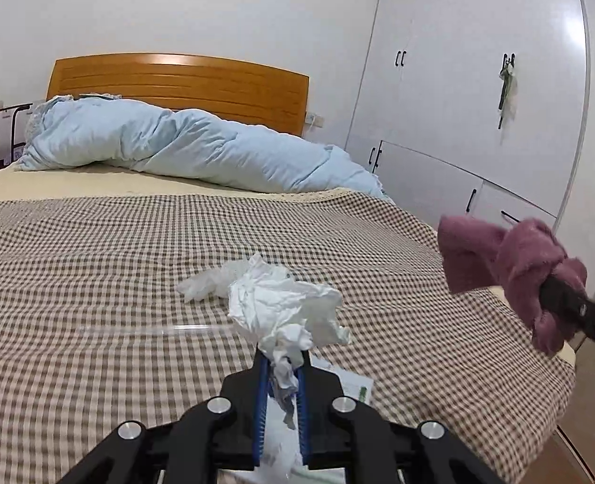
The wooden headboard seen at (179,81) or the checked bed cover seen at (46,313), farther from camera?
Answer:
The wooden headboard, by depth.
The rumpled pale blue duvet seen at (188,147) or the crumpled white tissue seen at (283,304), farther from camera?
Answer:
The rumpled pale blue duvet, by depth.
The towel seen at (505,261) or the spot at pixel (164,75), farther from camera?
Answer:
The spot at pixel (164,75), by depth.
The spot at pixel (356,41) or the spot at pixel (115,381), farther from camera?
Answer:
The spot at pixel (356,41), by depth.
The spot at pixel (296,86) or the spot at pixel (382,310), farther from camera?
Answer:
The spot at pixel (296,86), by depth.
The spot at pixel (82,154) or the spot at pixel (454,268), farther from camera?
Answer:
The spot at pixel (82,154), by depth.
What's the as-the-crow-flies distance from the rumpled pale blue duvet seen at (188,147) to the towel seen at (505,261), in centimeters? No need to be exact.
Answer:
roughly 85 cm
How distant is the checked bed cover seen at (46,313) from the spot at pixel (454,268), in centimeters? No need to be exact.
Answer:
I get 44 cm.
